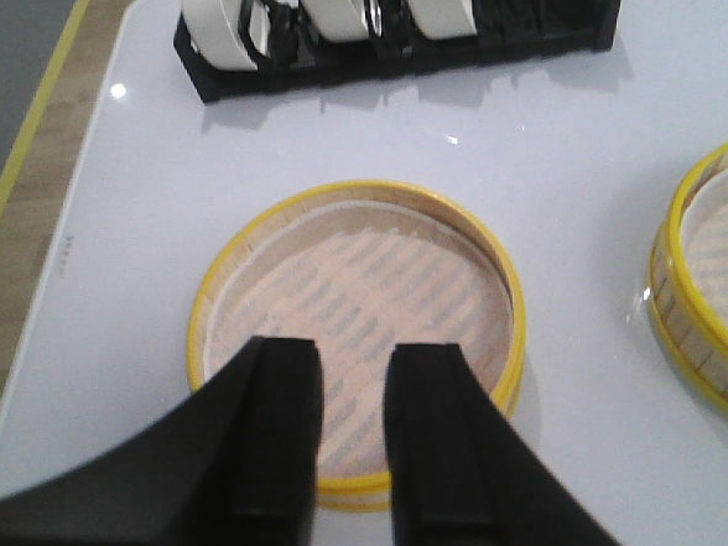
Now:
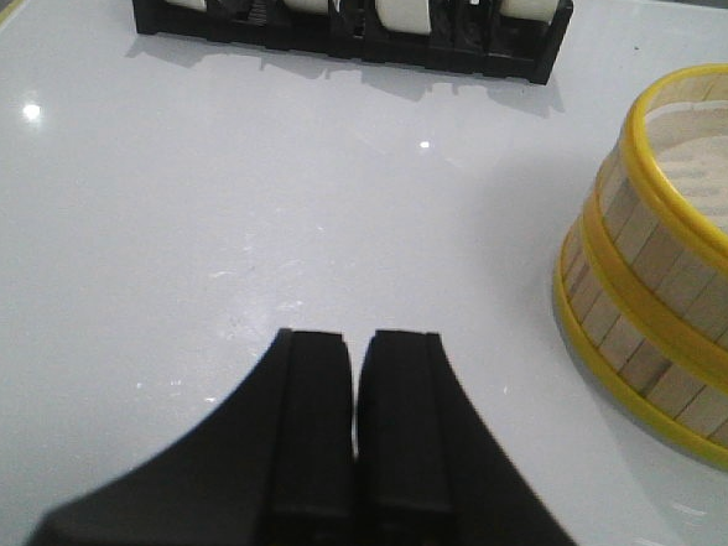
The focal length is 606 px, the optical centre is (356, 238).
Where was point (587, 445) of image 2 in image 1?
[700, 466]
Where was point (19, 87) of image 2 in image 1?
[122, 193]
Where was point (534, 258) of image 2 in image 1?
[624, 269]
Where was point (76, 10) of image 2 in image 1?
[145, 93]
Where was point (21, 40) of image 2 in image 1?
[110, 141]
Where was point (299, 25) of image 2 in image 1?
[346, 56]
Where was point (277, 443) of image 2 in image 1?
on the gripper
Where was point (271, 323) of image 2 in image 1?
hidden
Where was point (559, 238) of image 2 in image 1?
[647, 239]
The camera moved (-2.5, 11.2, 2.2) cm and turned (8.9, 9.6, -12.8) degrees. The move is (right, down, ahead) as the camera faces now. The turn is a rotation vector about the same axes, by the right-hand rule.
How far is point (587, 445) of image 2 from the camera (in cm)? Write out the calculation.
In image 1: (700, 466)
Lens distortion: small
Corrected for the turn = (700, 466) rotated by (-8.9, -9.6, 12.8) degrees = (530, 621)
Shift in y = 621 - 445 = 176 px
Pixels from centre = 621 - 238 = 383 px
Depth = (focal length * move down - pixels from centre * move ahead) / shift = (606 * 11.2 - 383 * 2.2) / 176 = (6787.2 - 842.6) / 176 = 5944.6 / 176 = 33.8 cm
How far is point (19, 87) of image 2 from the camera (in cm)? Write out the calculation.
In image 1: (122, 193)
Lens distortion: small
Corrected for the turn = (122, 193) rotated by (-8.9, -9.6, 12.8) degrees = (6, 220)
Shift in y = 220 - 87 = 133 px
Pixels from centre = 220 - 238 = -18 px
Depth = (focal length * move down - pixels from centre * move ahead) / shift = (606 * 11.2 - (-18) * 2.2) / 133 = (6787.2 - (-39.6)) / 133 = 6826.8 / 133 = 51.3 cm
